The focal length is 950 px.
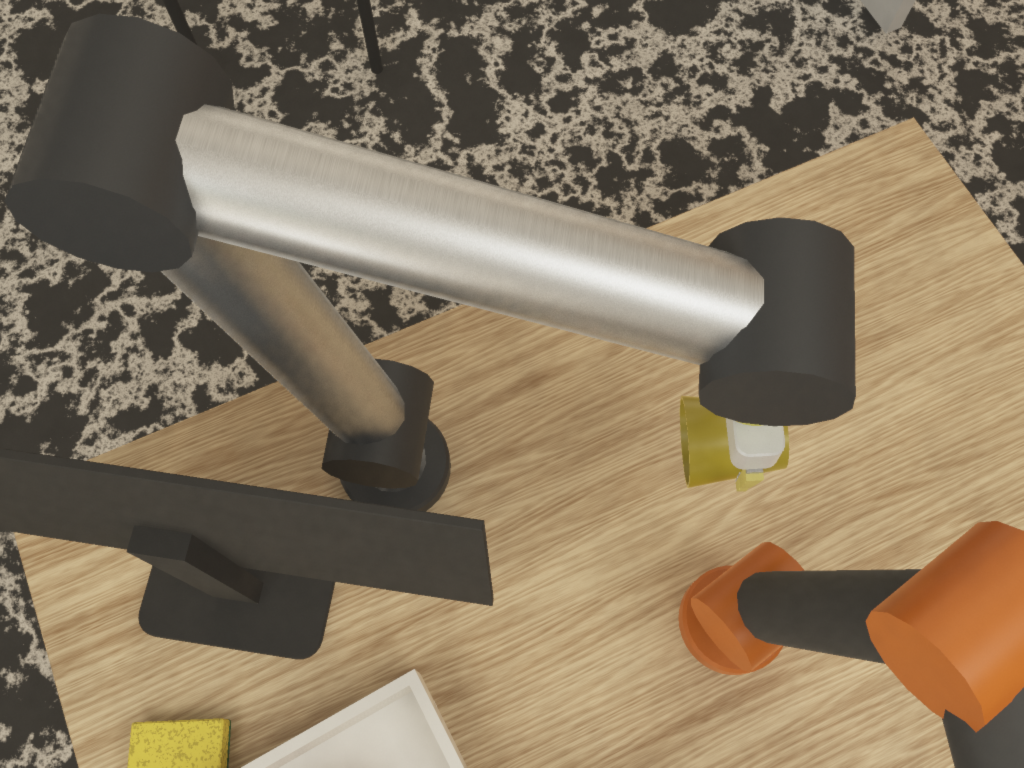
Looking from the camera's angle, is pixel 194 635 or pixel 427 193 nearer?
pixel 427 193

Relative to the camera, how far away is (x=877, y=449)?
1194mm

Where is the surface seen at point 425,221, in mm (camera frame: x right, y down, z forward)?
(-52, -99, 574)

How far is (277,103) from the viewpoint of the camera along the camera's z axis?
2.17 m

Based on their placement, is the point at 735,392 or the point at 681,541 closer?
the point at 735,392

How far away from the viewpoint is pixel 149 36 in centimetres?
54.7

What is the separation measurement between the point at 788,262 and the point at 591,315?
13.8cm

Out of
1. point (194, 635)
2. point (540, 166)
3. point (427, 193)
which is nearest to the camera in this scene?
point (427, 193)

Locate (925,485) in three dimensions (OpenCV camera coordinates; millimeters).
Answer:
(514, 126, 1177)

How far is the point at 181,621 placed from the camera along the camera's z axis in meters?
1.11

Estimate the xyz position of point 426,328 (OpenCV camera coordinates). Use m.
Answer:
(-0.113, -0.074, 1.255)

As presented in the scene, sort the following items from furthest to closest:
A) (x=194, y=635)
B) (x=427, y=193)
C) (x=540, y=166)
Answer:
(x=540, y=166) → (x=194, y=635) → (x=427, y=193)

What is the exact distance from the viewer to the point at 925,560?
1144 millimetres

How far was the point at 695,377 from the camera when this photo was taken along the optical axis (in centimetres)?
123.0

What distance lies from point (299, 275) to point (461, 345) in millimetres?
526

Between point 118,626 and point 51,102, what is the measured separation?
760 mm

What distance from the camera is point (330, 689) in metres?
1.09

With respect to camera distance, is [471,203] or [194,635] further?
[194,635]

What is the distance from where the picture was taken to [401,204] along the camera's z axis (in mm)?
571

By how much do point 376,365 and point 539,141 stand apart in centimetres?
133.7

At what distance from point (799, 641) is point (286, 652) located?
1.914 ft

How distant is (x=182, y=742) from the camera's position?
1038 mm

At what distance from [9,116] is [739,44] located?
168.9 centimetres
